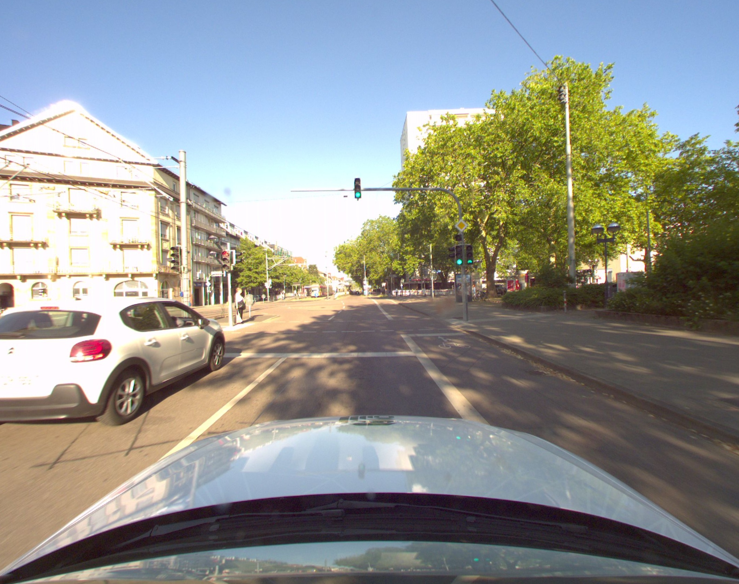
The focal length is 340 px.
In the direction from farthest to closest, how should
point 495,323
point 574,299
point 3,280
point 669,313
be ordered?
1. point 3,280
2. point 574,299
3. point 495,323
4. point 669,313

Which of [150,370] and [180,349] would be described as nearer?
[150,370]

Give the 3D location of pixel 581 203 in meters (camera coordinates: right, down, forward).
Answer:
(16.83, -6.95, 27.31)

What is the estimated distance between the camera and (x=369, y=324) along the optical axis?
14.5 m

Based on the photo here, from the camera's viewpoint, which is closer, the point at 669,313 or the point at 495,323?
the point at 669,313

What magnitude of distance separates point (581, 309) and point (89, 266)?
49110 millimetres

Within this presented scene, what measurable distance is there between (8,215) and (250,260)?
36665 millimetres

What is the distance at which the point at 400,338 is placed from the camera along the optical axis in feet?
34.3

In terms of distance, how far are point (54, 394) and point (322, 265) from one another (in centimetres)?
5287

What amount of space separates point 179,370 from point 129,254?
149 ft

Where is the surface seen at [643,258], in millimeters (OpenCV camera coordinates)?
(8172, -1004, 10313)

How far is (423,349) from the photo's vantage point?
856 centimetres

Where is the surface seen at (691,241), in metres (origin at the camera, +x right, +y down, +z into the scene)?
(7.86, -1.22, 8.46)

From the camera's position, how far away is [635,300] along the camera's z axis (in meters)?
10.9

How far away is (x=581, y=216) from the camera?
2756 cm

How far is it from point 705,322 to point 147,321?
39.7 feet

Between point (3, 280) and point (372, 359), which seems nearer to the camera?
point (372, 359)

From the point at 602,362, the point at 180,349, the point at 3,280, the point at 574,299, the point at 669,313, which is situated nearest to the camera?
the point at 180,349

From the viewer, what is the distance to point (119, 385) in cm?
376

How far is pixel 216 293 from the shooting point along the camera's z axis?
2759 inches

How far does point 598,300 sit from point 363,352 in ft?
43.4

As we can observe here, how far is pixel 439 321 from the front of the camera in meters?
15.3

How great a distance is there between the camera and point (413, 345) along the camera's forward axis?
9161 mm
